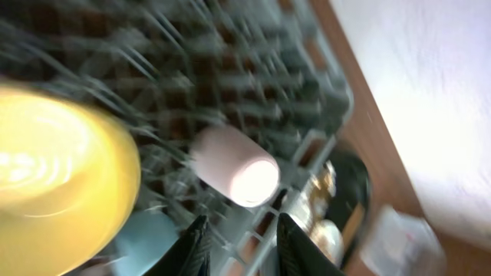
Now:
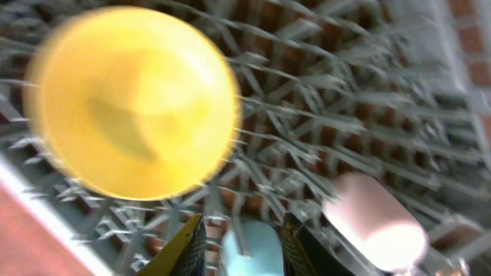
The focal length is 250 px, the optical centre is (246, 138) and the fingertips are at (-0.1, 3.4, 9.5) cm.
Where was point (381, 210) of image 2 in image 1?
[236, 156]
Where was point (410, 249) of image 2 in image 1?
[269, 180]
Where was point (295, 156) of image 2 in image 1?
[148, 131]
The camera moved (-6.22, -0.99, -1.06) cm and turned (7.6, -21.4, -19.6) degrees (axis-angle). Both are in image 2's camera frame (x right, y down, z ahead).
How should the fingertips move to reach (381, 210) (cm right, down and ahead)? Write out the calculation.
Same point in image 1: (236, 156)
Lens distortion: small
With the camera's turn undone = (236, 156) rotated by (-7.6, 21.4, 19.6) degrees = (319, 203)
Disparity in x = 319 - 381 = -62 px
Pixels from centre = 319 - 246 = 73 px
Depth = (focal length * move right - pixels from centre * move ahead) / disparity = (250 * (-6.22) - 73 * (-1.06)) / (-62) = (-1555 - (-77.38)) / (-62) = -1477.62 / (-62) = 23.8 cm
Right of the camera: about 13.0 cm
Down from the camera: about 6.9 cm
Offset = (right, down, depth) - fingertips = (13.0, 6.9, 23.8) - (-0.1, 3.4, 9.5) = (13.1, 3.5, 14.3) cm
If I closed now, would that point be between the fingertips? no
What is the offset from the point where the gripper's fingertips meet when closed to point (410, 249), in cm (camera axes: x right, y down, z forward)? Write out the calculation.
Same point in image 1: (269, 180)
Lens distortion: small
With the camera's turn undone = (269, 180) rotated by (-7.6, 21.4, 19.6) degrees = (347, 245)
Disparity in x = 347 - 410 = -63 px
Pixels from centre = 347 - 246 = 101 px
Depth = (focal length * move right - pixels from centre * move ahead) / disparity = (250 * (-6.22) - 101 * (-1.06)) / (-63) = (-1555 - (-107.06)) / (-63) = -1447.94 / (-63) = 23.0 cm
Right of the camera: about 15.4 cm
Down from the camera: about 10.4 cm
Offset = (right, down, depth) - fingertips = (15.4, 10.4, 23.0) - (-0.1, 3.4, 9.5) = (15.5, 7.0, 13.5) cm
If I closed now, would that point be between the fingertips? no
